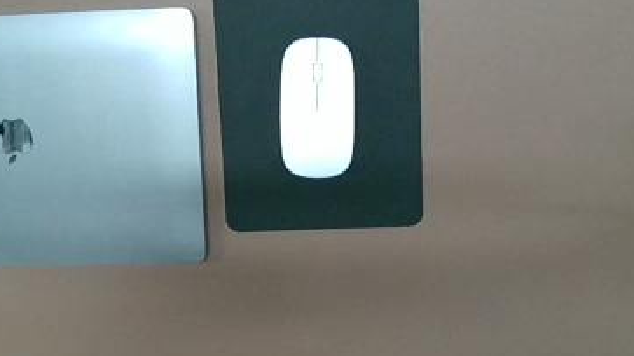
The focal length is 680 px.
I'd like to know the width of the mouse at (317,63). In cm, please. 5.9 centimeters.
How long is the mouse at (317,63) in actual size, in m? 0.115 meters.
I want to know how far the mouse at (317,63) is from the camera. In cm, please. 54.5 centimeters.
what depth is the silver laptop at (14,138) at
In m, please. 0.561 meters.
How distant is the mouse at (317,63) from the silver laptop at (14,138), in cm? 25.7 centimeters.
